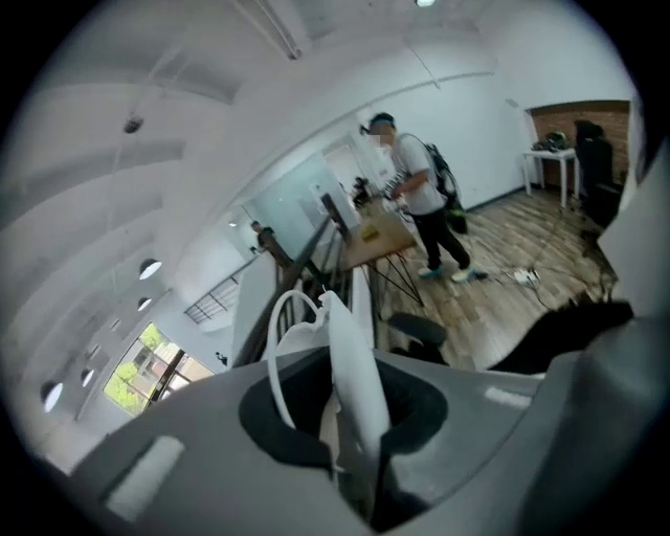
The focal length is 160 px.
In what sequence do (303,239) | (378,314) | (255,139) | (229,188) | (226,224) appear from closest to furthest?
(378,314), (255,139), (229,188), (226,224), (303,239)

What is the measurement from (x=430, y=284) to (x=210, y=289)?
5467 mm

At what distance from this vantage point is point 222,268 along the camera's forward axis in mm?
3669

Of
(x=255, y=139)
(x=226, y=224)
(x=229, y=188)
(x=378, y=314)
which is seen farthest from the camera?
(x=226, y=224)

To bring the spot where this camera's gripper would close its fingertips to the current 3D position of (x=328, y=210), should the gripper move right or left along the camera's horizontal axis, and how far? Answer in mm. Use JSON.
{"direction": "left", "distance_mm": 144}

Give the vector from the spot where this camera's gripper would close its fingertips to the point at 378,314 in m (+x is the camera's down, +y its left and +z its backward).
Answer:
(0.422, -0.422, -1.469)

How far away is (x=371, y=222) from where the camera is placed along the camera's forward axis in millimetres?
1792

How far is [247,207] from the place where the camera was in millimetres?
4049

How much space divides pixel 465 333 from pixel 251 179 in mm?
3369

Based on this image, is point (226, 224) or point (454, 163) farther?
point (226, 224)

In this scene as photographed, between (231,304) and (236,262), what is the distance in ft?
5.057

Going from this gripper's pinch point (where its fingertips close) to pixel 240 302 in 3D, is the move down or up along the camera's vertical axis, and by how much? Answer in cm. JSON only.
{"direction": "down", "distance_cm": 44.2}

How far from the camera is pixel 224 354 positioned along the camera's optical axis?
5.148 metres

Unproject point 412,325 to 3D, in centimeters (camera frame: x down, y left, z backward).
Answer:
(21.4, -28.9, -54.9)

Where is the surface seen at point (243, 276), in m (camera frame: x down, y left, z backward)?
(0.128, 1.504, -2.324)

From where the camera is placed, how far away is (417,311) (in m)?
1.377

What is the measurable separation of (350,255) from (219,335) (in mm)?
7011

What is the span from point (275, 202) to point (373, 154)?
9.398ft

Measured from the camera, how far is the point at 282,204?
163.83 inches

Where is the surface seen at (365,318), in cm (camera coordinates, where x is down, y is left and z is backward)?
(49.3, -28.5, -150.7)

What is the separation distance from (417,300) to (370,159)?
3391 mm

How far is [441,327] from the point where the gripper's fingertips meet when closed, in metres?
0.553

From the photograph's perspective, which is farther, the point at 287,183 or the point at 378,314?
the point at 287,183

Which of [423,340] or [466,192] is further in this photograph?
[466,192]

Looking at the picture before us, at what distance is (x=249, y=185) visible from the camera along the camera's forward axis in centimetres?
238.7

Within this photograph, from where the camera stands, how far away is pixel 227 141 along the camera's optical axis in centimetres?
186.3

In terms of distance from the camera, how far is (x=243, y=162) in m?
2.088
